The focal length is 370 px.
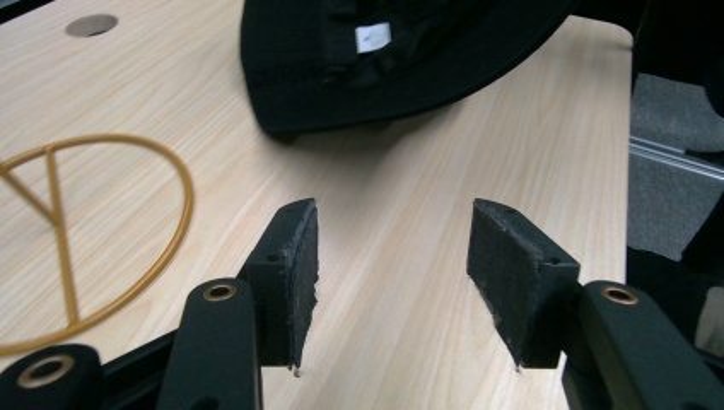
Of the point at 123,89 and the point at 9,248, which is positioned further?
the point at 123,89

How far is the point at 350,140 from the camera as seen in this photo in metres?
0.285

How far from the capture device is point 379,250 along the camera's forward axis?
0.227 m

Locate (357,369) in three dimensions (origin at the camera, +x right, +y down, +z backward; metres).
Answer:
(-0.002, 0.082, -0.185)

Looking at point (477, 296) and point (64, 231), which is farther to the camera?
point (64, 231)

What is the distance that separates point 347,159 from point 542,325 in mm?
212

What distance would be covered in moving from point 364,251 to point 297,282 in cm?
14.8

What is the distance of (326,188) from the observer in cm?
25.6

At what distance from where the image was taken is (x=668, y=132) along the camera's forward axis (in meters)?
1.284

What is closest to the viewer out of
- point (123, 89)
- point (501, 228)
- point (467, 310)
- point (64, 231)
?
point (501, 228)

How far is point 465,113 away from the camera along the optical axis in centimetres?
30.7

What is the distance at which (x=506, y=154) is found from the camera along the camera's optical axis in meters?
0.279

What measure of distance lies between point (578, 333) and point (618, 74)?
0.371 meters

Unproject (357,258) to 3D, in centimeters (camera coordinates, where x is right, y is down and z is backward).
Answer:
(-0.3, 3.2, -22.3)

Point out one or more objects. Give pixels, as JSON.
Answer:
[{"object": "cap", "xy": [385, 58]}, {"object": "round base ring", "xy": [103, 231]}]

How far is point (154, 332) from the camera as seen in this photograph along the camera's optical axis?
195 millimetres

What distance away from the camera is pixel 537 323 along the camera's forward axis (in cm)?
7.5

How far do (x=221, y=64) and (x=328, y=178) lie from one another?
0.585 ft
